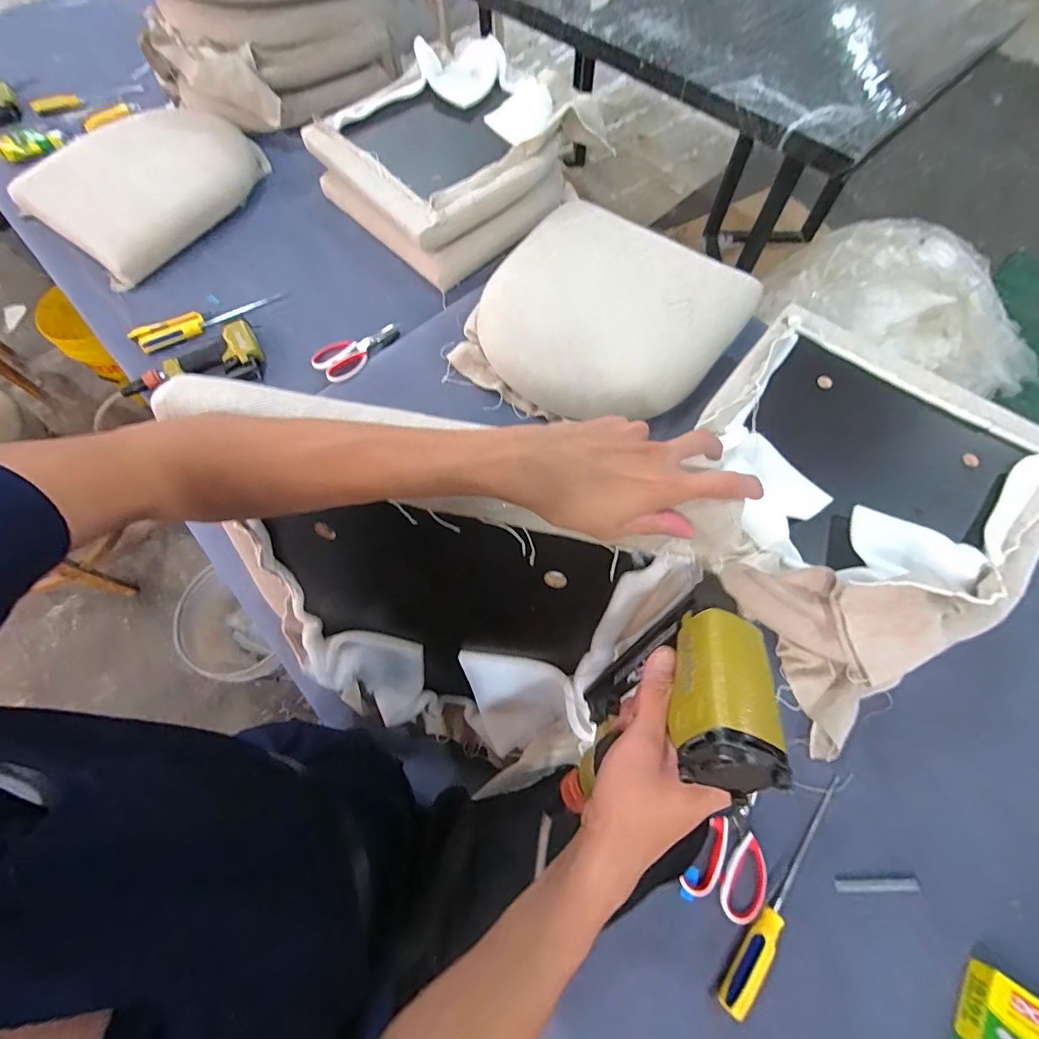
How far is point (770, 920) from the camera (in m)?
0.57
